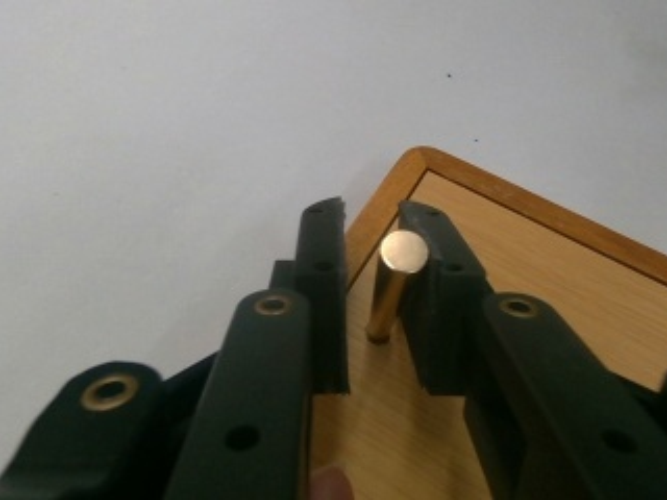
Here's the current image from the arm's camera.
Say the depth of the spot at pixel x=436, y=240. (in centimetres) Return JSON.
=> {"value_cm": 8.6}
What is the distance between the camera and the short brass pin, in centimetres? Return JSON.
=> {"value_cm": 8.4}
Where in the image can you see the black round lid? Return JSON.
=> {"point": null}
